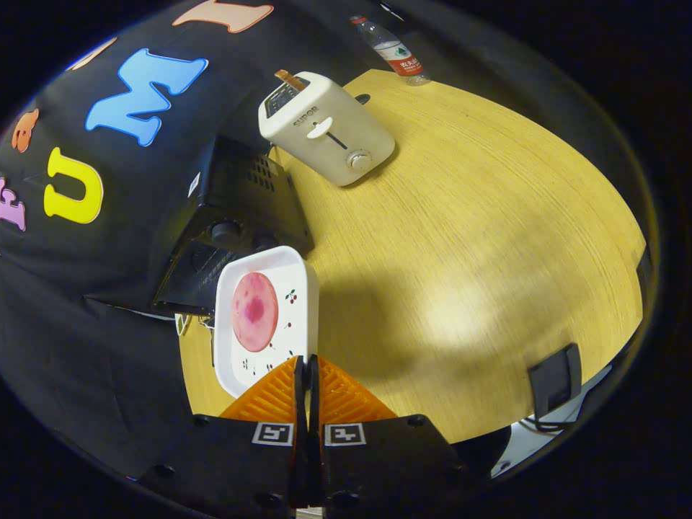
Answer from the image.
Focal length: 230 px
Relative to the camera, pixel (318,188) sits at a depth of 43 centimeters.
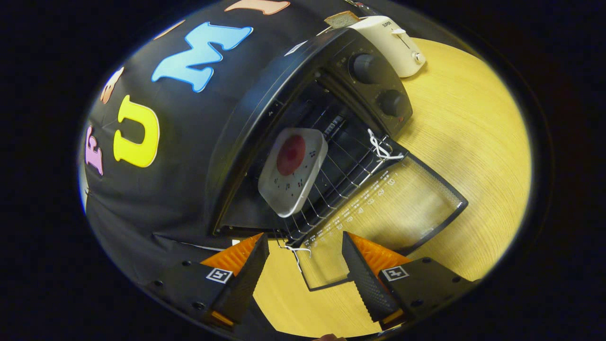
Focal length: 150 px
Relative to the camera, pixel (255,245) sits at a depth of 12 centimeters.
